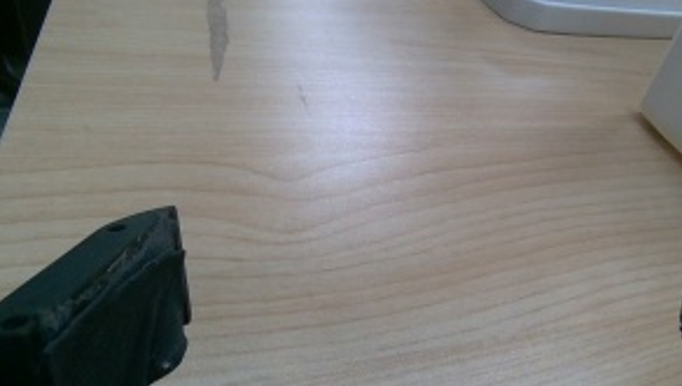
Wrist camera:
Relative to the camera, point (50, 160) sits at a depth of 184mm.
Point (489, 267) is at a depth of 173mm.
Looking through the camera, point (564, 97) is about 277mm away.
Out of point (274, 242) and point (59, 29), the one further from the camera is point (59, 29).
